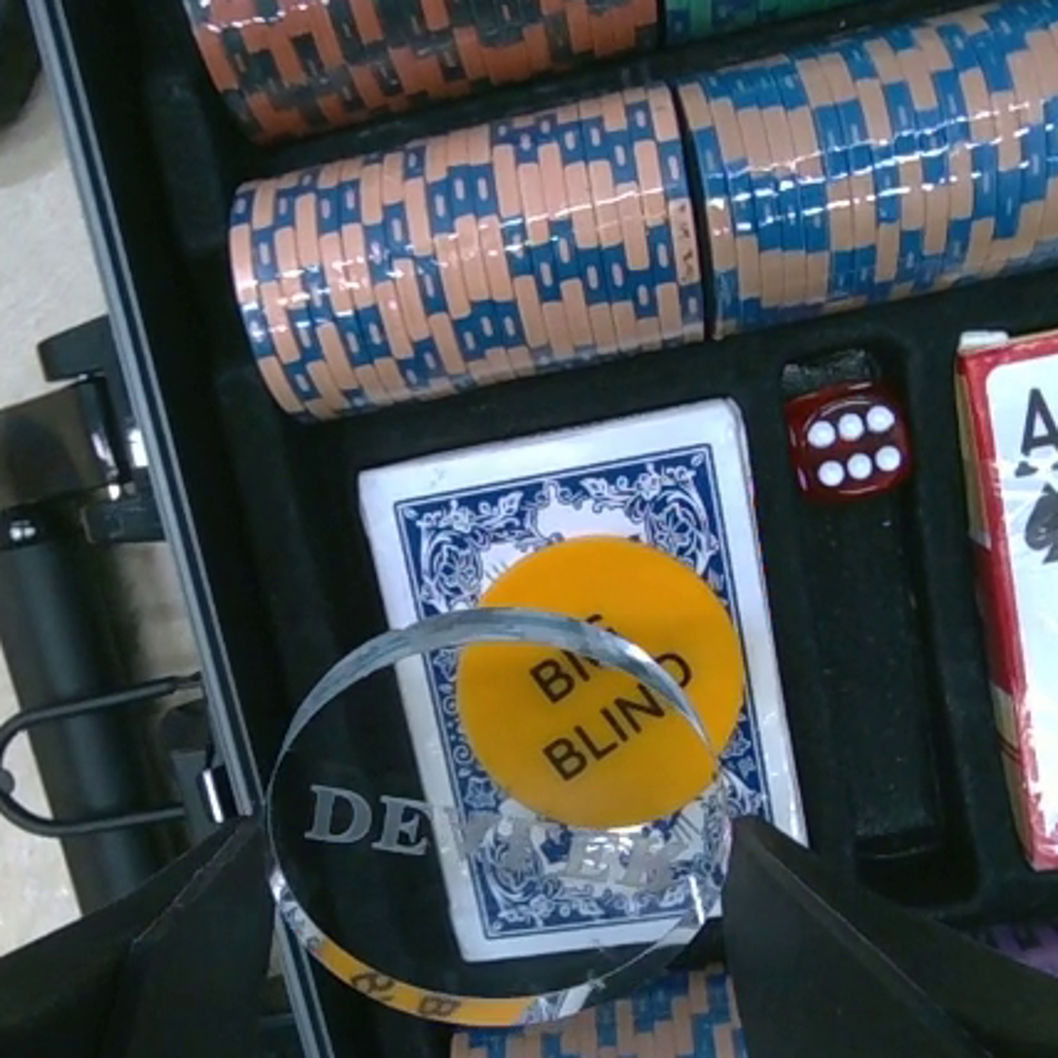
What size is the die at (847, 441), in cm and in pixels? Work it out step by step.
Actual size ≈ 1.8 cm
Opposite edges: (793, 452), (905, 430)
Size in the image = √((905 − 793)² + (452 − 430)²) = 114 px
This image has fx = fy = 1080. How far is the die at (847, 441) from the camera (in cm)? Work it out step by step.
Depth = focal length × actual size ÷ size in the image = 1080 × 1.8 ÷ 114 = 17.1 cm
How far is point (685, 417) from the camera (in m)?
0.178
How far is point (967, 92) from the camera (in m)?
0.145
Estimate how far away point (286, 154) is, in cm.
17.4
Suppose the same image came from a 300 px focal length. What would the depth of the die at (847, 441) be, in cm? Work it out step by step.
Depth = focal length × actual size ÷ size in the image = 300 × 1.8 ÷ 114 = 4.7 cm
